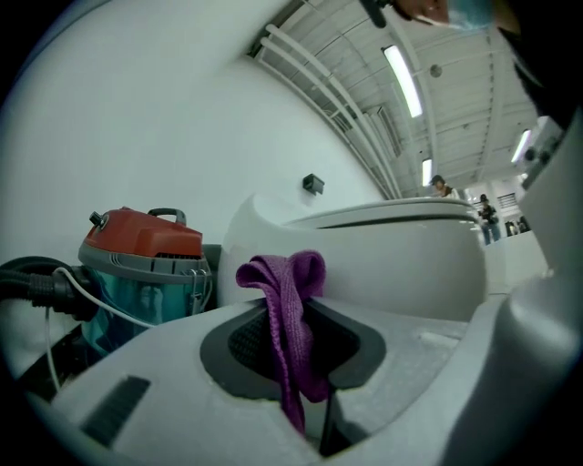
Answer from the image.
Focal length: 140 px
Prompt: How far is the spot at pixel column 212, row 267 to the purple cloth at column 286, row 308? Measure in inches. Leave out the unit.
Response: 19.0

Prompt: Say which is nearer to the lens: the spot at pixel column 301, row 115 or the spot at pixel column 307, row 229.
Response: spot at pixel column 307, row 229

